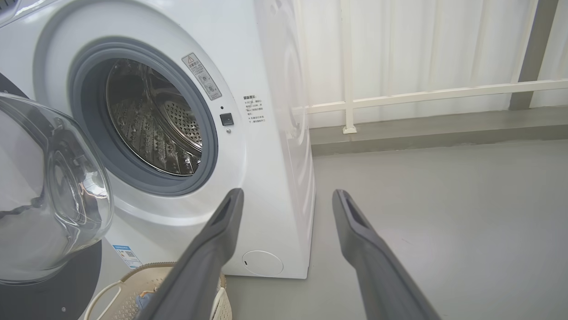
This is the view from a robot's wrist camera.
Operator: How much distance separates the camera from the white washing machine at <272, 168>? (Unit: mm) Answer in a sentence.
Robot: I'd say 434 millimetres.
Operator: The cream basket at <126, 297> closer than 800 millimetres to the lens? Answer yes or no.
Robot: Yes
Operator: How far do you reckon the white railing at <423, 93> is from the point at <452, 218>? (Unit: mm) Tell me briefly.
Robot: 740 millimetres
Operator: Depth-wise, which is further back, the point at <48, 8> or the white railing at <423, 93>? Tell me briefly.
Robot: Probably the white railing at <423, 93>.
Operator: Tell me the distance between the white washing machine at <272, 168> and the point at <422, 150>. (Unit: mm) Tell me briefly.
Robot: Best guess: 1003 millimetres.
